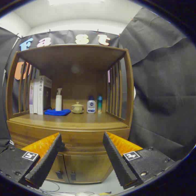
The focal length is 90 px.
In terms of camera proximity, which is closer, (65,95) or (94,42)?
(65,95)

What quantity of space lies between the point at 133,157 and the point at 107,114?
0.551 m

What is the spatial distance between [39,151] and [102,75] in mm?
713

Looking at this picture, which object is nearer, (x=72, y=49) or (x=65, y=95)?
(x=72, y=49)

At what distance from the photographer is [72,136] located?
0.271 m

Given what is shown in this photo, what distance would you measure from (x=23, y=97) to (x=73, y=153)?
0.453 metres

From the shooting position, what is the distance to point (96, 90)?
0.688 metres

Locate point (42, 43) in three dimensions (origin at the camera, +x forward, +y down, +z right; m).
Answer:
(0.687, -0.777, -0.623)

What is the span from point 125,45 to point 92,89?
2.818ft

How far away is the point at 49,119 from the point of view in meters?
0.370

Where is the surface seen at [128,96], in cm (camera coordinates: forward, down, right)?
(34.6, -0.7, 12.8)

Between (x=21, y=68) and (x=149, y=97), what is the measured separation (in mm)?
1412

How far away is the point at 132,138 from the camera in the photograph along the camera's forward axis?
903mm

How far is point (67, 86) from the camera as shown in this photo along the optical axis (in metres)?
0.637

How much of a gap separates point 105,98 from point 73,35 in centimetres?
104.9

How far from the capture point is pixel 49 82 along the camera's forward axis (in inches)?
21.66

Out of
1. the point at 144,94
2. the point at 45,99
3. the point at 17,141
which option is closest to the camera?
the point at 17,141

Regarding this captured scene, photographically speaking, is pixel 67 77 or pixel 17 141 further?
pixel 67 77

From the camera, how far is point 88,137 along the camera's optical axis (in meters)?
0.283

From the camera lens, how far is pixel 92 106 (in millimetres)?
622

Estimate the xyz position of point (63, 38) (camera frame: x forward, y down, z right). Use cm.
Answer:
(79.7, -88.8, -38.3)

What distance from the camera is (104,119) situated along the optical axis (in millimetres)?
442

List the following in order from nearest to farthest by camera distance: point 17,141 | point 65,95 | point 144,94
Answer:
point 17,141
point 65,95
point 144,94
